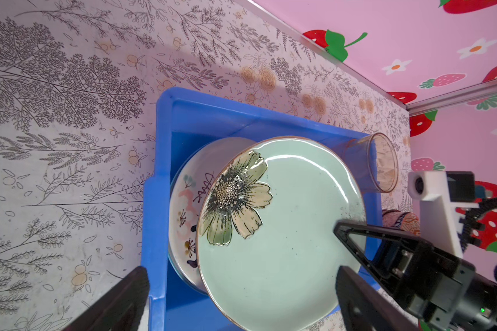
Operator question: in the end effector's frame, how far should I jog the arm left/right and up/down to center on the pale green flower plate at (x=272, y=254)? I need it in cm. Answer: 3.5 cm right, 10.1 cm down
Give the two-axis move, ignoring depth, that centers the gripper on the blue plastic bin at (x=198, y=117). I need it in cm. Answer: 4.9 cm left, 3.4 cm up
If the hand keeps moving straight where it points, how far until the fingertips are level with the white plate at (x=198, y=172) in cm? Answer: About 15.7 cm
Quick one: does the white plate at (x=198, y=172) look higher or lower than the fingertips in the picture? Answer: Higher
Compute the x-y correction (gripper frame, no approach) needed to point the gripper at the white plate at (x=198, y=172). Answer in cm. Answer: 5.5 cm left, 3.0 cm down
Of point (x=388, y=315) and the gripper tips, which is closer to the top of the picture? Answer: The gripper tips
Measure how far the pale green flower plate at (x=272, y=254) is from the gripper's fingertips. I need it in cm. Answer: About 14.6 cm
